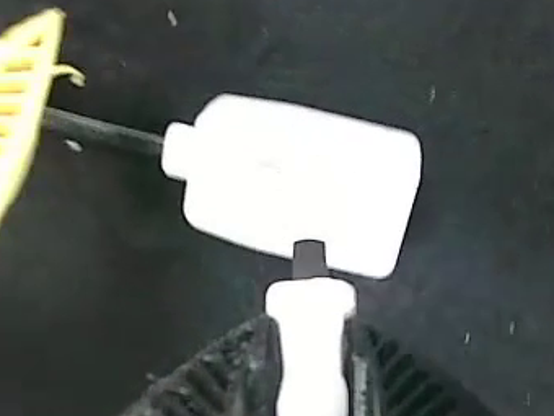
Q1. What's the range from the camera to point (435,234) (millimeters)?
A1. approximately 179 millimeters

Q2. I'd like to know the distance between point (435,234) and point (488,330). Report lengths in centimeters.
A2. approximately 3.1 centimeters

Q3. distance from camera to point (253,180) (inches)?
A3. approximately 6.3 inches

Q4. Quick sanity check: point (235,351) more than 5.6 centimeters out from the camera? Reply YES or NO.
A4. YES

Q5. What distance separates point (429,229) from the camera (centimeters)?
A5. approximately 17.9 centimeters

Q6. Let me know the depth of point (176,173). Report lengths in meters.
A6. approximately 0.169 meters

